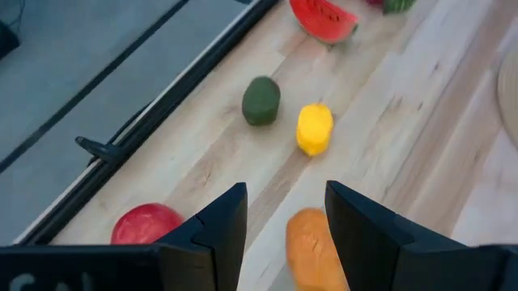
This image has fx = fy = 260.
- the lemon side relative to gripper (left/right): right
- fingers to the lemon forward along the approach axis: 22 cm
